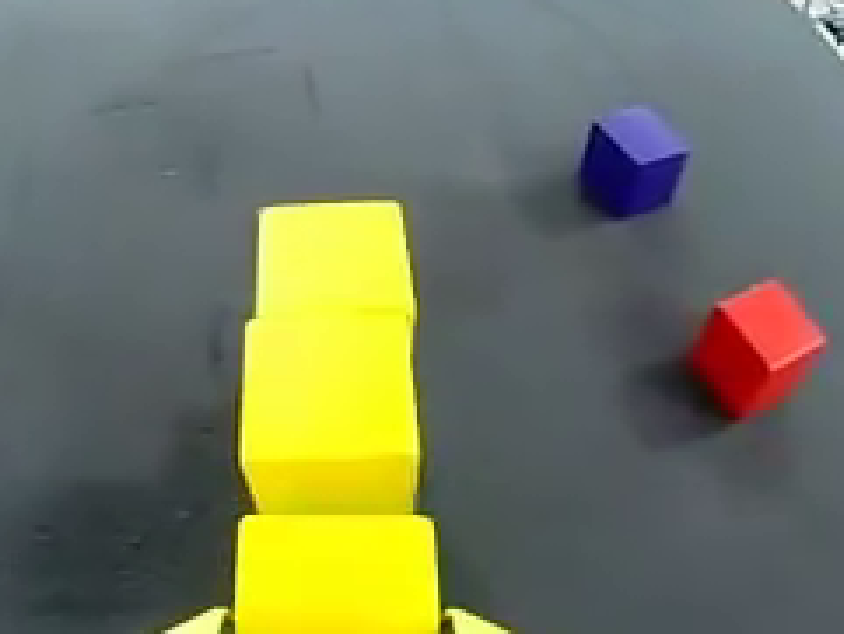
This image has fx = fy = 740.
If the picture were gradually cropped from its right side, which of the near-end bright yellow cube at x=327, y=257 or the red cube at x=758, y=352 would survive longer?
The near-end bright yellow cube
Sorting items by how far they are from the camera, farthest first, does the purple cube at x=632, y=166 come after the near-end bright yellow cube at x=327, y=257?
No
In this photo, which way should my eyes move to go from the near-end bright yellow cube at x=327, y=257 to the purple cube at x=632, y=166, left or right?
Right
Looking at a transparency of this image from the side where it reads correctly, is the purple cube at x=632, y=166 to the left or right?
Right
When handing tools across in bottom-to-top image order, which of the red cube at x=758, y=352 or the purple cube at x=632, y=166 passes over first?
The red cube
